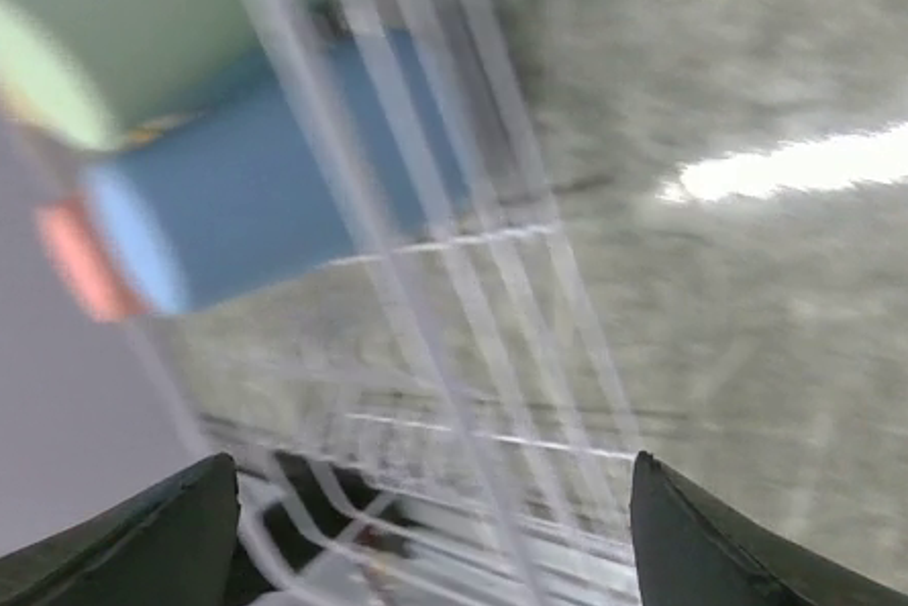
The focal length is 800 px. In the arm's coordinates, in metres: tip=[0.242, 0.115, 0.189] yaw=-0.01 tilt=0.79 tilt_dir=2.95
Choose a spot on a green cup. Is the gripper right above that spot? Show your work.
Green cup: pixel (105, 23)
Spot straight below the gripper: (863, 146)
Error right in the image ≈ -0.177 m
Error up in the image ≈ 0.031 m
Image right, in the arm's axes = (cos(yaw), sin(yaw)) = (cos(-0.01), sin(-0.01)) = (1.000, -0.010)
Image up, in the arm's axes = (-sin(yaw), cos(yaw)) = (0.010, 1.000)
Move = error right * image right + error up * image up = -0.177 * (1.000, -0.010) + 0.031 * (0.010, 1.000) = (-0.177, 0.033) m
Target = tip + move = (0.242, 0.115) + (-0.177, 0.033) = (0.065, 0.148) m
Length of the move = sqrt((-0.177)^2 + 0.033^2) = 0.180 m
Lined up (within 0.02 m)? 0.180 >= 0.02, so no
